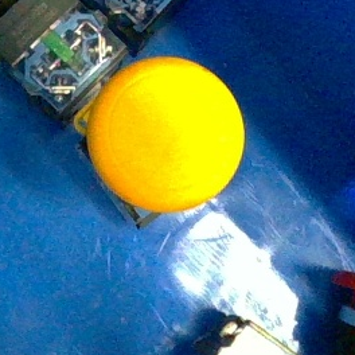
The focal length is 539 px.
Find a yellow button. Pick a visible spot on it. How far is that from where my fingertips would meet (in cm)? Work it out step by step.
Where the fingertips would meet: at (149, 302), depth ≈ 10.2 cm
Yellow button: at (164, 135), depth ≈ 12.4 cm
Ahead = object depth - fingertip depth = 12.4 - 10.2 = 2.2 cm
Right of the fingertips ≈ 0.5 cm
Down from the fingertips ≈ -3.4 cm
Straight-line distance = sqrt(ahead^2 + right^2 + down^2) = sqrt(2.2^2 + 0.5^2 + (-3.4)^2) = 4.1 cm
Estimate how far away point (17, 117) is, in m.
0.204
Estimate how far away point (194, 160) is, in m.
0.124
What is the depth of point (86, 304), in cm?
19.7
